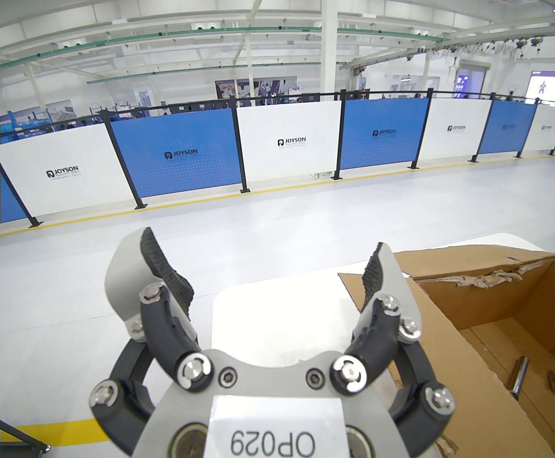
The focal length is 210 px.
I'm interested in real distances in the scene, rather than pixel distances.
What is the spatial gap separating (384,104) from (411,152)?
901mm

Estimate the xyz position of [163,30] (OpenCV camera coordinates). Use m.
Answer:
(-3.374, -6.482, 6.117)

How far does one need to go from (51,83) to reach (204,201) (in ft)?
31.66

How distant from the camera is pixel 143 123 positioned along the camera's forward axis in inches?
90.22

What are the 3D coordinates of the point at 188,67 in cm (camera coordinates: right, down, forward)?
(-301.6, -624.0, 748.3)

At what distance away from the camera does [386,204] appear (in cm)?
225.8

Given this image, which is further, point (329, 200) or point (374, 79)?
point (374, 79)

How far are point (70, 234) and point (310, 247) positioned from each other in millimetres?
2583

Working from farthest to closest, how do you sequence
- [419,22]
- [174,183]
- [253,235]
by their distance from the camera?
[419,22]
[174,183]
[253,235]

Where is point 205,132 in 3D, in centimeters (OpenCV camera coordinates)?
(-76.6, -121.5, 246.3)

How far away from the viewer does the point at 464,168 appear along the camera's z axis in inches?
124.98

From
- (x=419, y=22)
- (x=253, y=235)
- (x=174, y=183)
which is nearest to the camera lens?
(x=253, y=235)

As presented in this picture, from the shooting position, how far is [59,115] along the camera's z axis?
7.26 metres

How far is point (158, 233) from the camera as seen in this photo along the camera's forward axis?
207.0 cm

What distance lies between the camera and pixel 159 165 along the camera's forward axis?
2.53m

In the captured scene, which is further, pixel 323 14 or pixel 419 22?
pixel 419 22

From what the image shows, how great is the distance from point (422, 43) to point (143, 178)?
418.67 inches

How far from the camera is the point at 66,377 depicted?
3.095 feet

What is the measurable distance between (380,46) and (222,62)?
5945 mm

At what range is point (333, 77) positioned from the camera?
2641 mm

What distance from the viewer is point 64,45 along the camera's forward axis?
582.5 cm

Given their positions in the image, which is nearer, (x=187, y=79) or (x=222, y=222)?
(x=222, y=222)

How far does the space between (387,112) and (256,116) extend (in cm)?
180.3
